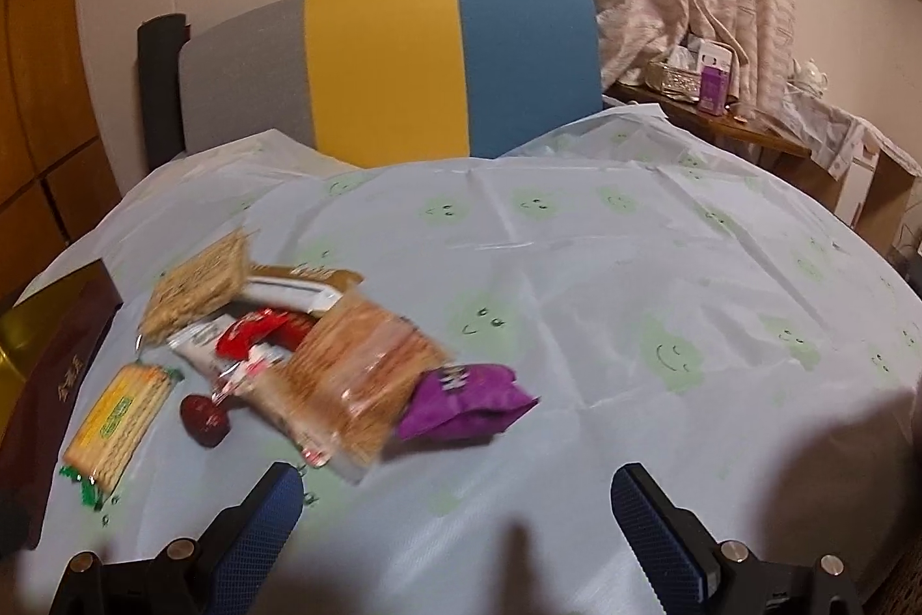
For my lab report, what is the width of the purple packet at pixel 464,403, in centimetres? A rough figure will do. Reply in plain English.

The real-world width of the purple packet at pixel 464,403 is close to 3 cm.

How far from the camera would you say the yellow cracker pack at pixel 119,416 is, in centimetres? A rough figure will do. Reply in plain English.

Measured from the camera, the yellow cracker pack at pixel 119,416 is 18 cm away.

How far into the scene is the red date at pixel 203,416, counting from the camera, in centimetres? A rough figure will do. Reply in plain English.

Seen from the camera, the red date at pixel 203,416 lies at a depth of 18 cm.

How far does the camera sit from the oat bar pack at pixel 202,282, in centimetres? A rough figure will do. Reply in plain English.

The camera is separated from the oat bar pack at pixel 202,282 by 24 cm.

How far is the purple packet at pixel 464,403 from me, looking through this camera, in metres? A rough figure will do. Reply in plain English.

The distance between the lens and the purple packet at pixel 464,403 is 0.16 m.

